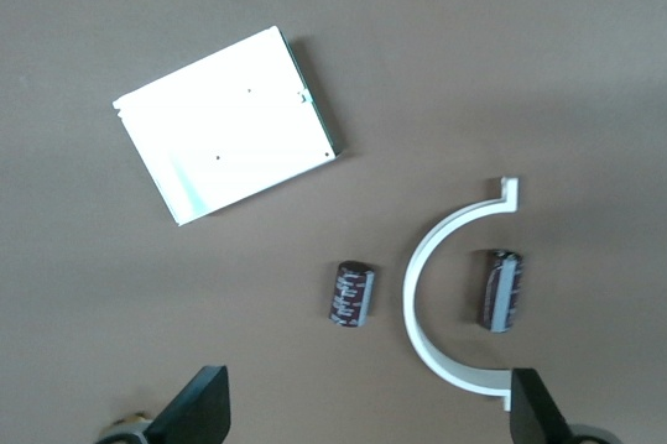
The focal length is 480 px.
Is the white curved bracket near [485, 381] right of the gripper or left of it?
right
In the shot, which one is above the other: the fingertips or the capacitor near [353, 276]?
The capacitor near [353, 276]
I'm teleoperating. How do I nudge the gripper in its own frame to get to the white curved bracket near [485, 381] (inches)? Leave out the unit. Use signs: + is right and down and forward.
[3.3, 4.0, 9.3]
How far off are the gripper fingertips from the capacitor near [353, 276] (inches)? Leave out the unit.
8.4
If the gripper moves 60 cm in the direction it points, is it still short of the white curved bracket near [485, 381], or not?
No
